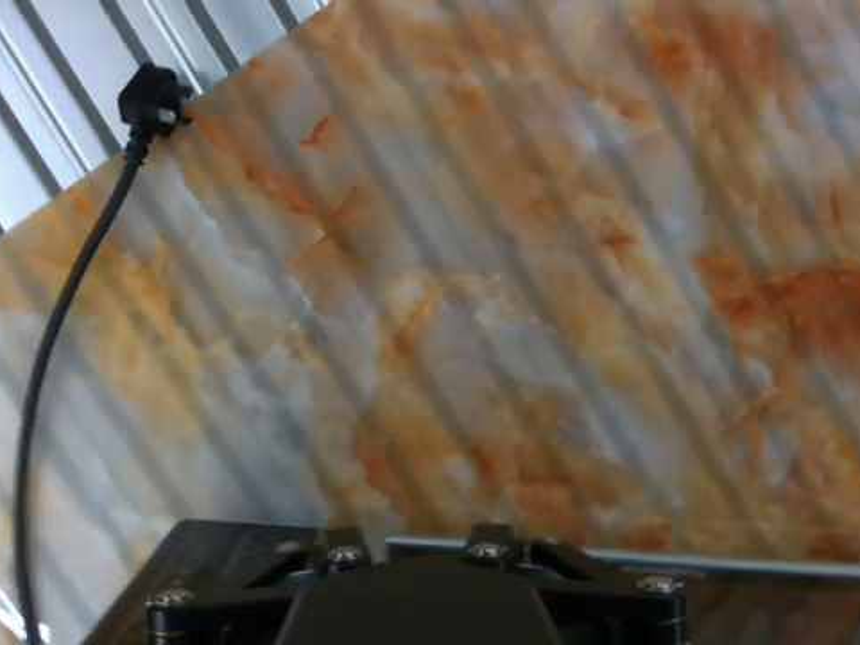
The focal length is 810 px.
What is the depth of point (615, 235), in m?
0.471
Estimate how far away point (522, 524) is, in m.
0.481
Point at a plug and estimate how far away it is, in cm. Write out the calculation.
Pixel: (153, 97)
Edges: (154, 65), (154, 135)
Span in pixels = 135 − 65 = 70 px
Real span ≈ 3.6 cm
Distance from the camera = focal length × real span / span in pixels = 810 × 3.6 / 70 = 41.7 cm
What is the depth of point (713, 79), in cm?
46.5
